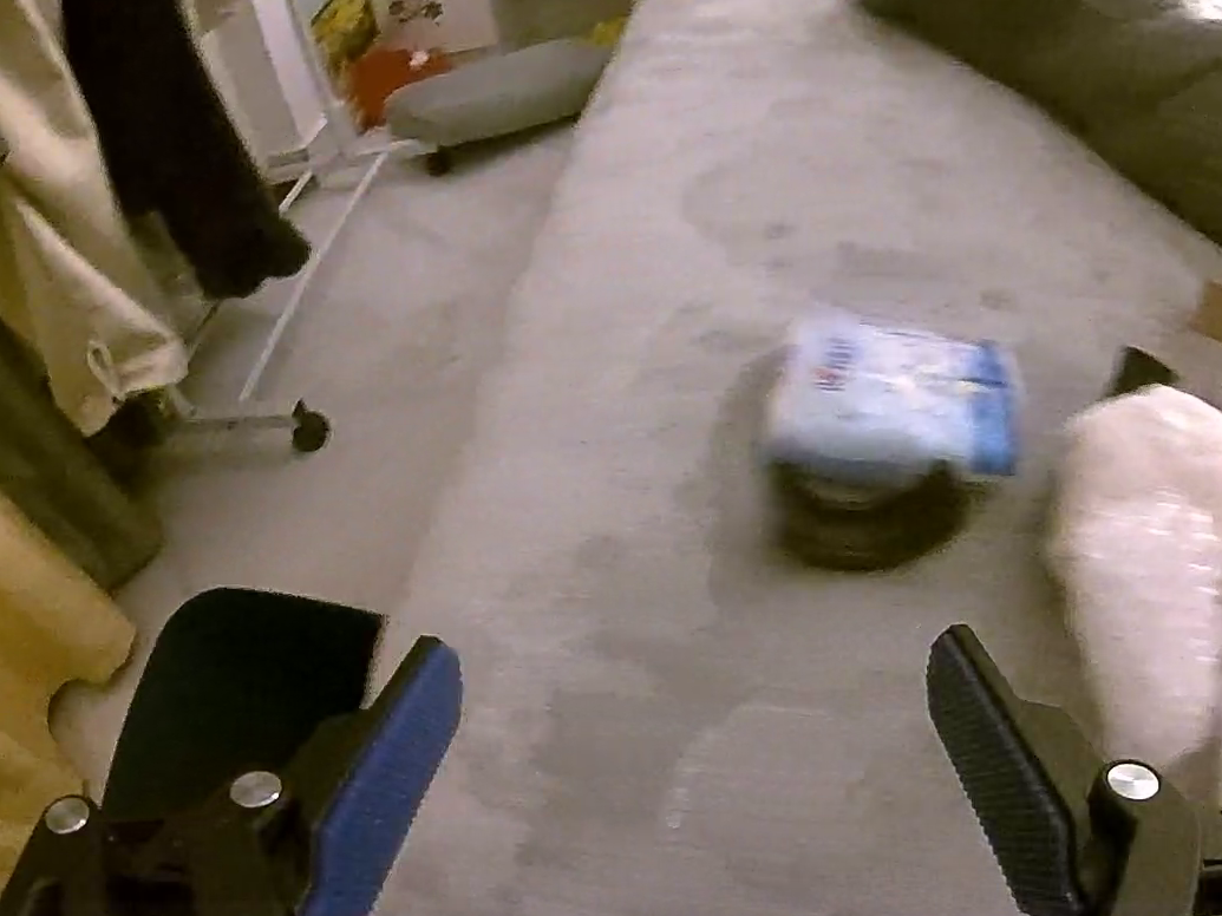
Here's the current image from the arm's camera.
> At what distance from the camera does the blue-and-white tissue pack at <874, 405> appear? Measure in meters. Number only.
0.197
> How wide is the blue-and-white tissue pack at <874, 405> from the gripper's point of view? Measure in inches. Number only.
2.8
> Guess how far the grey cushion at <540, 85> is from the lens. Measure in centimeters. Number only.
123.4
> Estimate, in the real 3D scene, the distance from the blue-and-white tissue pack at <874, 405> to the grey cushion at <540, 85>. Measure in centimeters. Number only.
127.6
